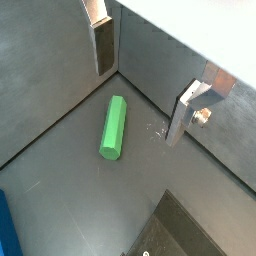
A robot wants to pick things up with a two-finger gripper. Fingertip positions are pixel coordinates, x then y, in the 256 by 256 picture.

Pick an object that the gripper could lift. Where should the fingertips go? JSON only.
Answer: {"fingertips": [[101, 128], [128, 132]]}

